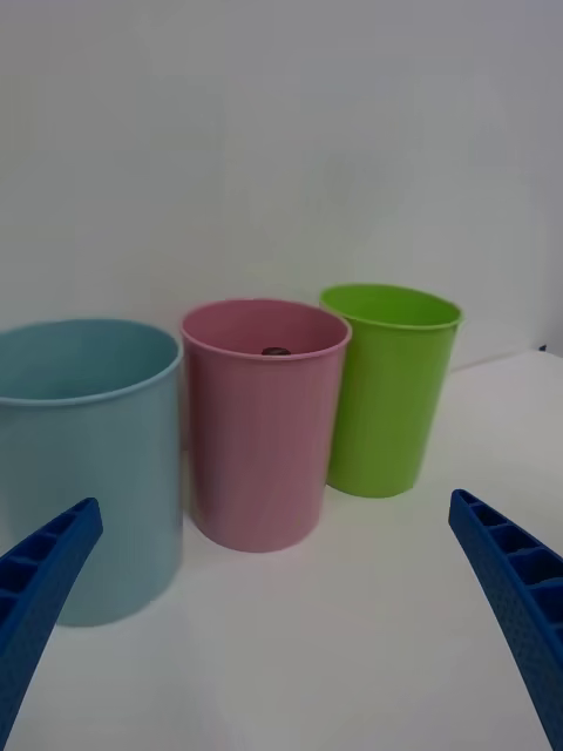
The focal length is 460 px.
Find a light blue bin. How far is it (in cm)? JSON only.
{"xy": [88, 471], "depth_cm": 31.9}
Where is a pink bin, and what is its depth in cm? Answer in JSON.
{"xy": [264, 439], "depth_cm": 41.0}
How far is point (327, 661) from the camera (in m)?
0.371
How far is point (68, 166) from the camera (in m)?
0.418
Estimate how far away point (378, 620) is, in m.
0.407
